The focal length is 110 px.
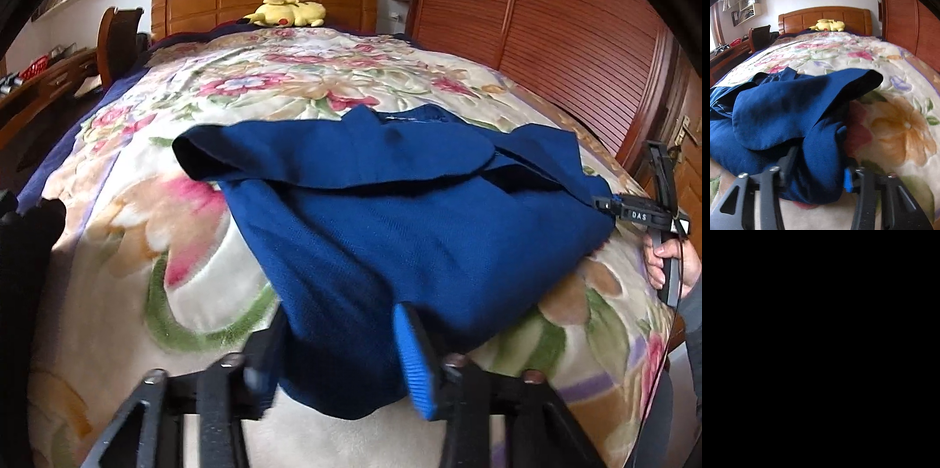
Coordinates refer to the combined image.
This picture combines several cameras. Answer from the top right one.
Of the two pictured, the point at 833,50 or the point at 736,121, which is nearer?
the point at 736,121

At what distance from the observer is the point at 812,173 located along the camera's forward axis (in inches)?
3.35

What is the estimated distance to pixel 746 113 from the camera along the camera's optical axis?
118 mm

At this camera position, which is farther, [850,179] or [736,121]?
[736,121]

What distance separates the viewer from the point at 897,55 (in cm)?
44.1

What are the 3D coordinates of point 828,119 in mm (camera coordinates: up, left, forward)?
(-5, -4, 118)

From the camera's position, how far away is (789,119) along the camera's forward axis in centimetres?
12.3

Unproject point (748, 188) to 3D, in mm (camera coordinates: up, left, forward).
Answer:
(-47, 49, 48)

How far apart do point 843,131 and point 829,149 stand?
0.080 ft

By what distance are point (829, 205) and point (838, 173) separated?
0.198ft

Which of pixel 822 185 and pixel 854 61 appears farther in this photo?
pixel 854 61

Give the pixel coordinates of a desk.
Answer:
(712, 60)

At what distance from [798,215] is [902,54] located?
28.97 inches

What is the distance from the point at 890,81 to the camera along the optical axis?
281 millimetres

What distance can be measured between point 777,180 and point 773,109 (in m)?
0.09

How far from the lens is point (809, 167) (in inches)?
3.50

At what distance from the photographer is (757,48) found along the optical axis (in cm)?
100.4

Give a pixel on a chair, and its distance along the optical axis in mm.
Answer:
[760, 35], 955 mm

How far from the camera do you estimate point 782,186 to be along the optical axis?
57mm
